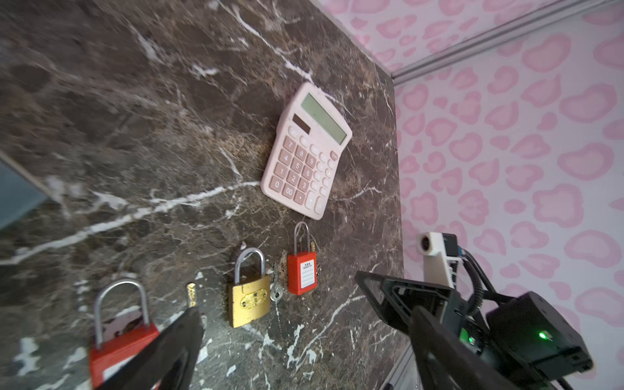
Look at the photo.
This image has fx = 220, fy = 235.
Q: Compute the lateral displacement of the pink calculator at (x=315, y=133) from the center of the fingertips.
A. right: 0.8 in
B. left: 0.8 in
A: A.
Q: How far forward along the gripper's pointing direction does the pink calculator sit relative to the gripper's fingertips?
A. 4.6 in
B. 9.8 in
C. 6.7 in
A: B.
